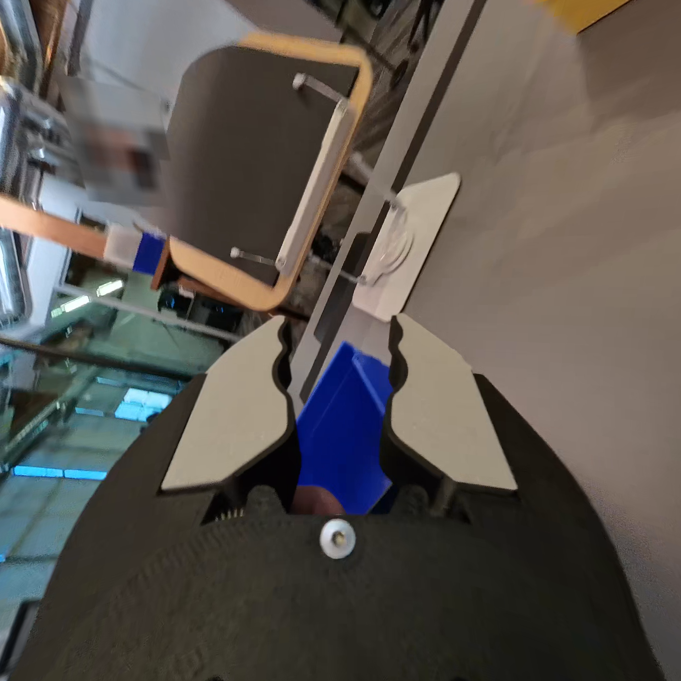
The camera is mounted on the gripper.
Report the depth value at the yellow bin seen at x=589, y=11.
The depth is 10.7 inches.
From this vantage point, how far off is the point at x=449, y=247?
About 14.4 inches.
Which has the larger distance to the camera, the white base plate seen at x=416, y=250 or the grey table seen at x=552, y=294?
The white base plate is further.
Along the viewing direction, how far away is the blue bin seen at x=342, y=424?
That's 14.6 inches.
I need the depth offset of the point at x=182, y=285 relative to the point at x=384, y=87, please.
Depth difference is -20.2 inches.
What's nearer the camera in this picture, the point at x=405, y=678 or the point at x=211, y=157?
Pretty sure it's the point at x=405, y=678.
